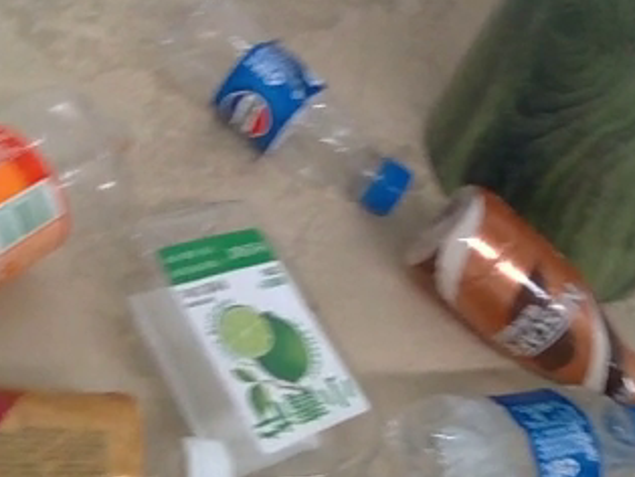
(1) Depth of the spot at pixel 619,122 from the viewer, in mm? Return JSON.
Solution: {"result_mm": 396}
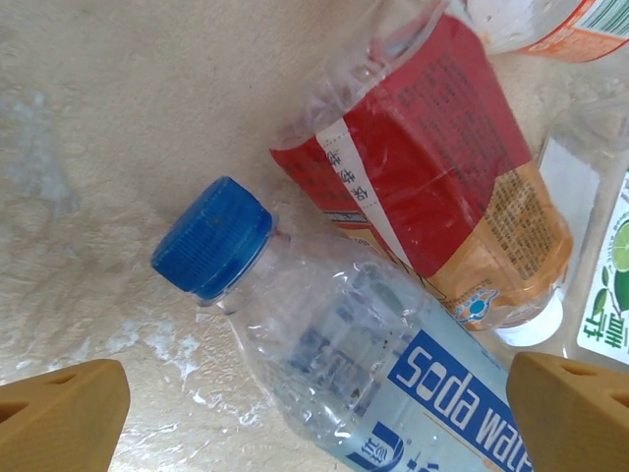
(2) Depth of the spot at pixel 580,82 from the viewer, in mm? Return JSON.
Solution: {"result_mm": 203}
